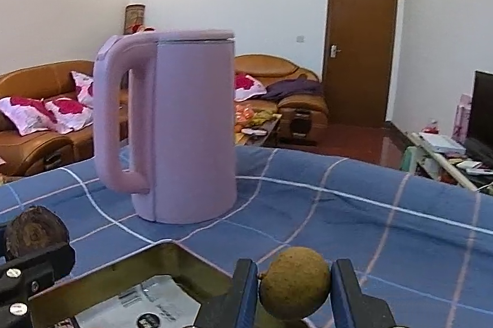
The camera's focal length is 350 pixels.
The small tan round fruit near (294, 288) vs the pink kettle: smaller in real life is the small tan round fruit.
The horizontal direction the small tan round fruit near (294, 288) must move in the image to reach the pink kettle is left.
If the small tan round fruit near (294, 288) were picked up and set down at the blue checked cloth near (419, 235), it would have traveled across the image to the right.
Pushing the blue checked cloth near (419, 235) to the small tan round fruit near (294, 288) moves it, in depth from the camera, closer
